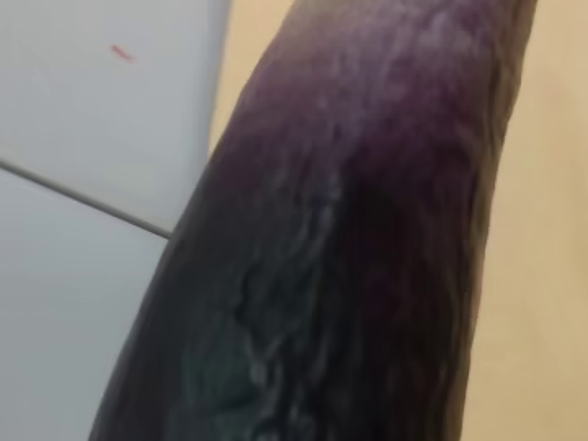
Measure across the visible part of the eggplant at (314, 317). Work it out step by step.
Physical size ~ 3.4 cm
Edges: (150, 287), (471, 346)
Size in the image = sqrt((471 - 150)**2 + (346 - 287)**2) = 326 px
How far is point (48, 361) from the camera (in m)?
0.430
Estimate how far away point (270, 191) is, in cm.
10.1
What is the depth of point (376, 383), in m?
0.094
